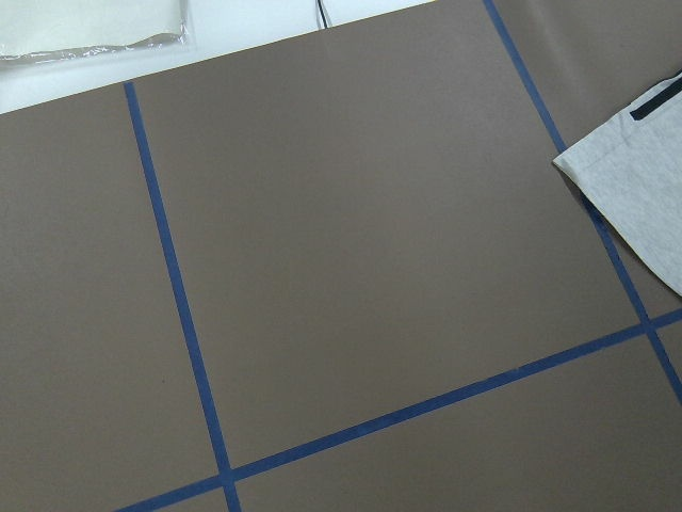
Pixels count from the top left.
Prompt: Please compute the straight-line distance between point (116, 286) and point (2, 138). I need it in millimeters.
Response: 197 millimeters

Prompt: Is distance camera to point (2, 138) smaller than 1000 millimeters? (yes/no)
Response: yes

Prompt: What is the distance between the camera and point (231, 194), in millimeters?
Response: 480 millimeters

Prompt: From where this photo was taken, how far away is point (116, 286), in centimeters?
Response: 45.2 centimeters

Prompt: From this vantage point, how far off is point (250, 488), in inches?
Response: 16.2 inches

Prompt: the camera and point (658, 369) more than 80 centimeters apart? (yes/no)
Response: no

